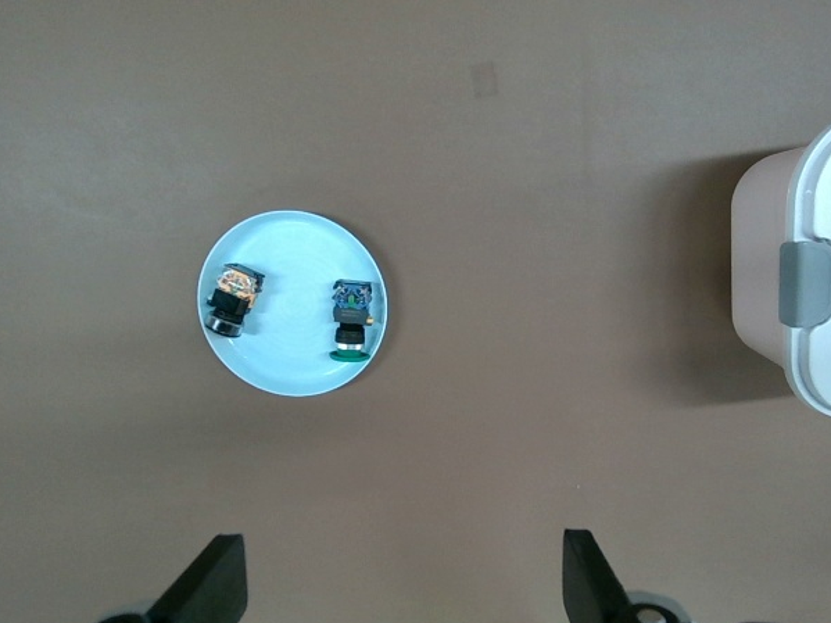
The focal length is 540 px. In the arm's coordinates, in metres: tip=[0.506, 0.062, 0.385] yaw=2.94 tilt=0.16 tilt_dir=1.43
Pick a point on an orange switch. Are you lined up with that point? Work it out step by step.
Orange switch: at (232, 294)
Going straight down, the gripper lands at: (426, 303)
Error right in the picture ≈ -0.184 m
Error up in the picture ≈ 0.018 m
Picture right, in the arm's axes = (cos(yaw), sin(yaw)) = (cos(2.94), sin(2.94)) = (-0.980, 0.200)
Picture up, in the arm's axes = (-sin(yaw), cos(yaw)) = (-0.200, -0.980)
Move = error right * picture right + error up * picture up = -0.184 * (-0.980, 0.200) + 0.018 * (-0.200, -0.980) = (0.177, -0.054) m
Goal = tip + move = (0.506, 0.062) + (0.177, -0.054) = (0.683, 0.008) m
Length of the move = sqrt(0.177^2 + (-0.054)^2) = 0.185 m
Lined up (within 0.02 m)? 0.185 >= 0.02, so no
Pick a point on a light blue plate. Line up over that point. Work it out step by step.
Light blue plate: at (294, 372)
Going straight down, the gripper lands at: (426, 303)
Error right in the picture ≈ -0.139 m
Error up in the picture ≈ -0.068 m
Picture right, in the arm's axes = (cos(yaw), sin(yaw)) = (cos(2.94), sin(2.94)) = (-0.980, 0.200)
Picture up, in the arm's axes = (-sin(yaw), cos(yaw)) = (-0.200, -0.980)
Move = error right * picture right + error up * picture up = -0.139 * (-0.980, 0.200) + (-0.068) * (-0.200, -0.980) = (0.150, 0.039) m
Goal = tip + move = (0.506, 0.062) + (0.150, 0.039) = (0.656, 0.101) m
Length of the move = sqrt(0.150^2 + 0.039^2) = 0.155 m
Lined up before moving (within 0.02 m)? 0.155 >= 0.02, so no
